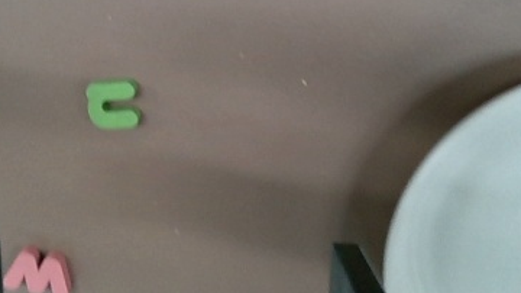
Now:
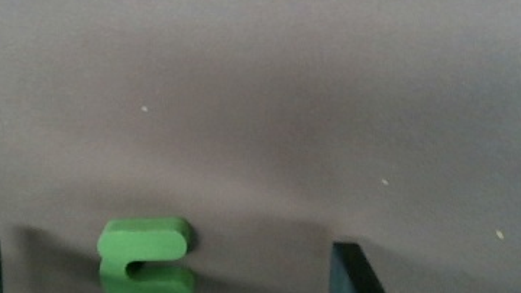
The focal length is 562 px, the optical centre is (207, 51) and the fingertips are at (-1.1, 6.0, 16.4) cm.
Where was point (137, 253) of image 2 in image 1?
[107, 96]
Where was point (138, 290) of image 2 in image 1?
[108, 116]
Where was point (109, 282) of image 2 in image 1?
[92, 112]
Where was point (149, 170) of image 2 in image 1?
[113, 52]
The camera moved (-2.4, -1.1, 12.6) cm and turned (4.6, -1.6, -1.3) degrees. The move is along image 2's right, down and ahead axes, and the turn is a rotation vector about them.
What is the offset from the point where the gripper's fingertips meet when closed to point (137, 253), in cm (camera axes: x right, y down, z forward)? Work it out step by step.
In image 1: (107, 96)
Lens distortion: small
Corrected for the turn = (107, 96) rotated by (-4.6, 1.6, 1.3) degrees = (121, 139)
Shift in y = 139 - 253 = -114 px
Pixels from centre = 139 - 51 = 88 px
Depth = (focal length * move down - pixels from centre * move ahead) / shift = (562 * (-1.1) - 88 * 12.6) / (-114) = (-618.2 - 1108.8) / (-114) = -1727 / (-114) = 15.1 cm
Right of the camera = (x - centre x) * depth / focal length = (137 - 207) * 15.1 / 562 = -1.9 cm
Down from the camera = (y - centre y) * depth / focal length = (253 - 51) * 15.1 / 562 = 5.4 cm
From the fingertips = (right, down, depth) - fingertips = (-1.9, 5.4, 15.1) - (-1.1, 6.0, 16.4) = (-0.8, -0.6, -1.3) cm
Between the fingers? yes
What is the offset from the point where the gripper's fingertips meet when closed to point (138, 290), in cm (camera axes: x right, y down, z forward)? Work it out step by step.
In image 1: (108, 116)
Lens distortion: small
Corrected for the turn = (108, 116) rotated by (-4.6, 1.6, 1.3) degrees = (121, 160)
Shift in y = 160 - 290 = -130 px
Pixels from centre = 160 - 51 = 109 px
Depth = (focal length * move down - pixels from centre * move ahead) / shift = (562 * (-1.1) - 109 * 12.6) / (-130) = (-618.2 - 1373.4) / (-130) = -1991.6 / (-130) = 15.3 cm
Right of the camera = (x - centre x) * depth / focal length = (138 - 207) * 15.3 / 562 = -1.9 cm
Down from the camera = (y - centre y) * depth / focal length = (290 - 51) * 15.3 / 562 = 6.5 cm
From the fingertips = (right, down, depth) - fingertips = (-1.9, 6.5, 15.3) - (-1.1, 6.0, 16.4) = (-0.8, 0.5, -1.1) cm
Between the fingers? yes
